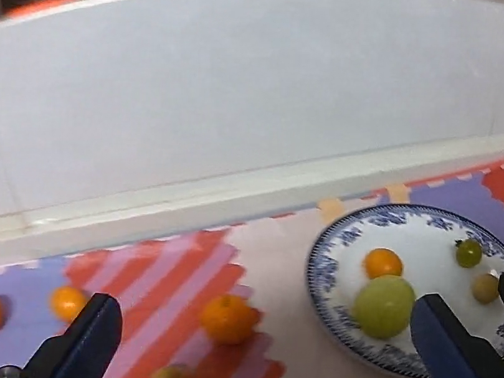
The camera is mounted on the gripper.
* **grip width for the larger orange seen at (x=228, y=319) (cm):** 4.1
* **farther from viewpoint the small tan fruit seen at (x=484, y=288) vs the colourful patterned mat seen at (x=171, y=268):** colourful patterned mat
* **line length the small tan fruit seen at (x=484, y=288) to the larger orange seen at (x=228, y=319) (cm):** 22.3
